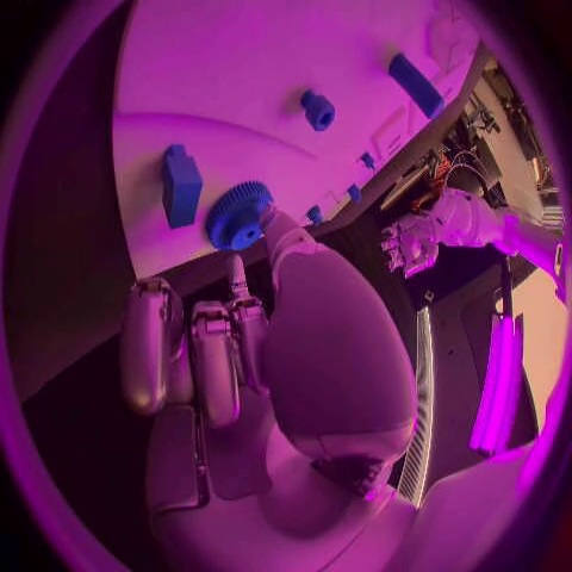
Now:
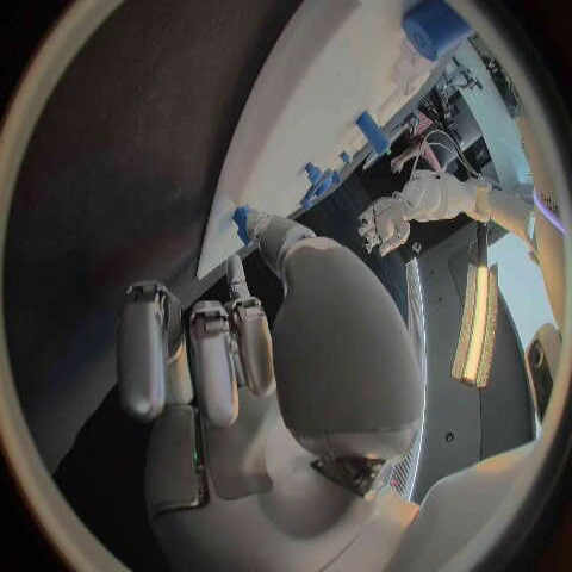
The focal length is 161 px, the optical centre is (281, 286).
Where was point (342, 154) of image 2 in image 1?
[365, 156]
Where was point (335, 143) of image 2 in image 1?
[358, 97]
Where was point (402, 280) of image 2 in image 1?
[411, 327]
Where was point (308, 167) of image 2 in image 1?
[308, 101]
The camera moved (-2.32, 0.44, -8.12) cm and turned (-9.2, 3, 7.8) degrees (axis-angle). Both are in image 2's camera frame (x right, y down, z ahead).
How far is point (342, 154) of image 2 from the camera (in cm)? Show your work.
Match in image 1: (365, 156)
Lens distortion: too large to triangulate
Depth by eye ≈ 23.3 cm
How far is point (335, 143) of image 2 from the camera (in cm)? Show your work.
Match in image 1: (358, 97)
Lens distortion: too large to triangulate
Depth by eye ≈ 13.5 cm
